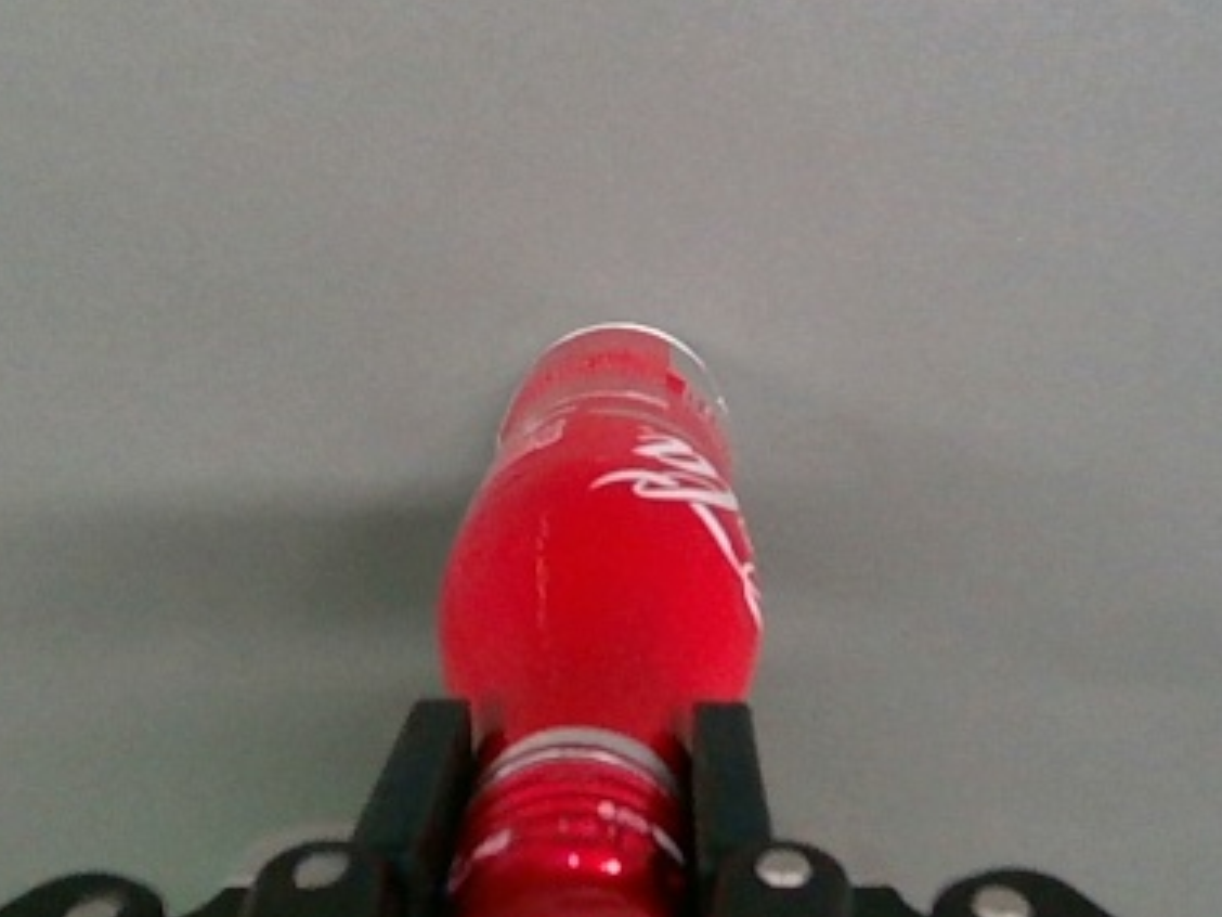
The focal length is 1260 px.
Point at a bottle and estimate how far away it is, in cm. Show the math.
Location: (602, 616)
Endpoints: (456, 694), (742, 694)
Size in pixels = 742 − 456 = 286 px
Physical size ≈ 3.7 cm
Depth = focal length × physical size / size in pixels = 1260 × 3.7 / 286 = 16.3 cm
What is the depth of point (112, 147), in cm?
28.7
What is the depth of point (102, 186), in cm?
28.9
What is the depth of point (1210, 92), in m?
0.294
